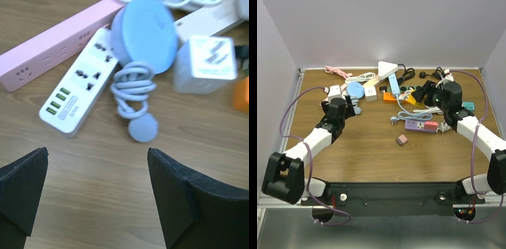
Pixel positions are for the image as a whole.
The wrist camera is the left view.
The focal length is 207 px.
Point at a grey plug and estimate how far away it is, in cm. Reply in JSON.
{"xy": [142, 127], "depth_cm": 26.3}
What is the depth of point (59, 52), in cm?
28.0
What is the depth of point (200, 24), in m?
0.309
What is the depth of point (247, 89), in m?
0.294
